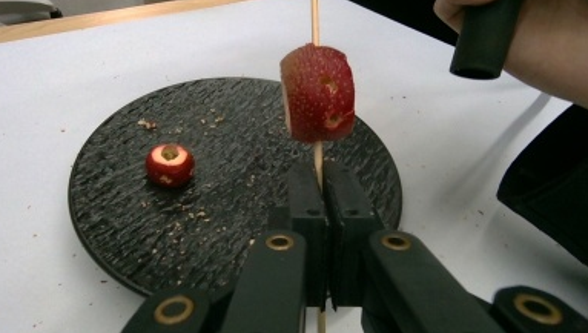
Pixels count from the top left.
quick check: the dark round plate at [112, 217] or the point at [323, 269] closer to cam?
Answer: The point at [323, 269] is the nearer one.
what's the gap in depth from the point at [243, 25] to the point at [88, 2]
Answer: That's about 133.1 cm.
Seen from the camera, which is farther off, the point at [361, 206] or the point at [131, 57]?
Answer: The point at [131, 57] sits farther back.
